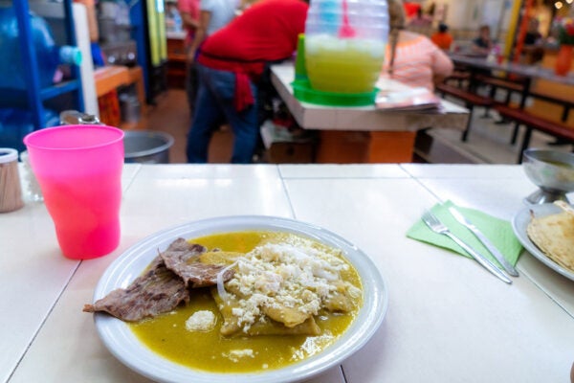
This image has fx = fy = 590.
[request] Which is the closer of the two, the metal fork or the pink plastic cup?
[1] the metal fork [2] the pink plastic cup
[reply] 2
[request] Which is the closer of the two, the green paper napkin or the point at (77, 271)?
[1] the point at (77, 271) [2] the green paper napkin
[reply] 1
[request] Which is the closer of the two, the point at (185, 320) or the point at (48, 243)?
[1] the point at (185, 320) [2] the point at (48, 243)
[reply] 1
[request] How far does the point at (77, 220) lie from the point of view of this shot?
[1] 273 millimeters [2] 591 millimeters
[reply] 2
